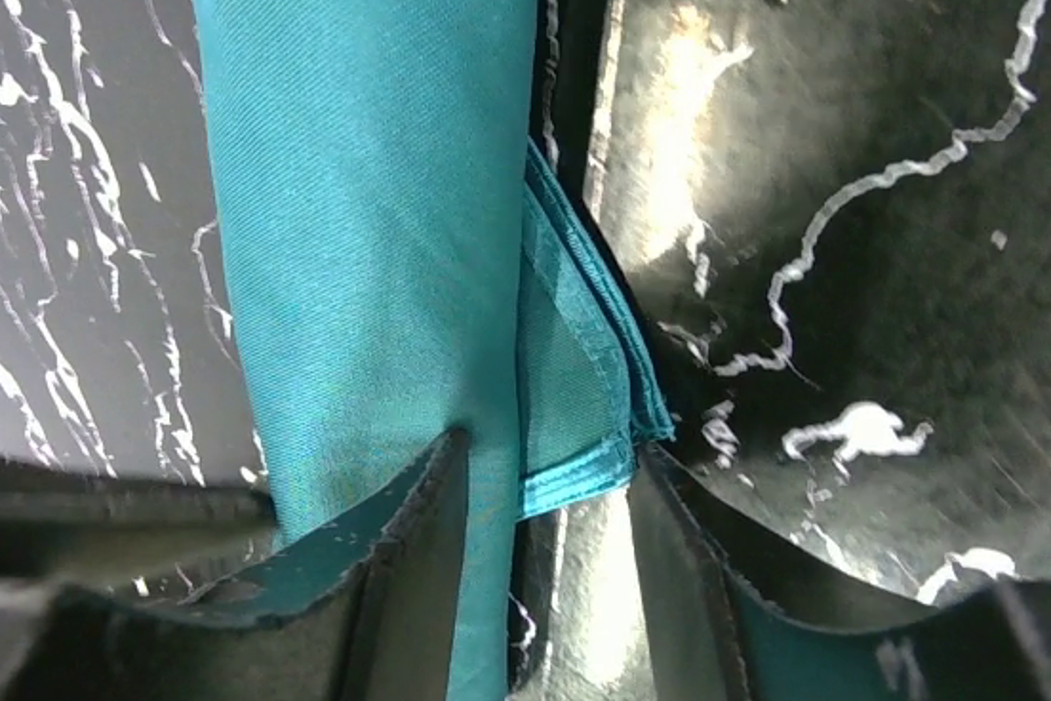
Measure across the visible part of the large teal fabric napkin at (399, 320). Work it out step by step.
True size ≈ 7.2 cm
Edge pixels: (243, 357), (606, 273)
Size in pixels = √((606 - 243)² + (357 - 273)²) = 373 px
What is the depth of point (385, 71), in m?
0.113
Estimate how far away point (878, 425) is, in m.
0.123
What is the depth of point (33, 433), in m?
0.324
